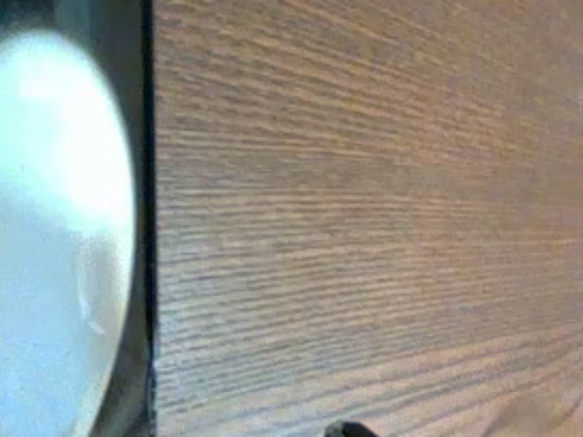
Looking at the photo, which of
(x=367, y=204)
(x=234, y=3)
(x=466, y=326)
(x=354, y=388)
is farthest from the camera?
(x=466, y=326)

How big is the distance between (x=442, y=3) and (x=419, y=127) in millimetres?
30

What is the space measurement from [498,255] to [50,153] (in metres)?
0.196

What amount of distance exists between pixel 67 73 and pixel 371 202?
0.328ft

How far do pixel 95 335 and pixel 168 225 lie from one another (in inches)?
0.93

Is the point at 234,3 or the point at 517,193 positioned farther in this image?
the point at 517,193

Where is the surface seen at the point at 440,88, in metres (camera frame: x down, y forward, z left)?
(-0.033, 0.188, -0.036)

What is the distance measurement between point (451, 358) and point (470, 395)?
3.4 cm

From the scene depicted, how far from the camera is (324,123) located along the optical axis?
0.493ft

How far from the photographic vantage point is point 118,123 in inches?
3.95

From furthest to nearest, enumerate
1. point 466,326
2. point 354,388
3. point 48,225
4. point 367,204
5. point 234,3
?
point 466,326 → point 354,388 → point 367,204 → point 234,3 → point 48,225

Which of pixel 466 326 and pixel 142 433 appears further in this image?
pixel 466 326

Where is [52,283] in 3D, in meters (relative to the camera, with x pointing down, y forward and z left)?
(0.009, 0.095, 0.034)

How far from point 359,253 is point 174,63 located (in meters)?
0.082

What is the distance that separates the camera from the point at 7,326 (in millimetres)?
89

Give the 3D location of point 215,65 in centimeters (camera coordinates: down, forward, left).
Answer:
(-2.6, 11.9, 1.3)

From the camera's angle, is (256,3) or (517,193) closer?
(256,3)

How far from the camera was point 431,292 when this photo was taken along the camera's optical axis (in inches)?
8.64

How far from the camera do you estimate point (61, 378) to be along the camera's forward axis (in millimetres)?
101

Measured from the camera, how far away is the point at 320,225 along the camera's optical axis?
16.0 centimetres

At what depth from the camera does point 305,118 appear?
5.69 inches

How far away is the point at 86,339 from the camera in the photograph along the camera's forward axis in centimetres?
10.4

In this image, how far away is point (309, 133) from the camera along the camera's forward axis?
5.78 inches
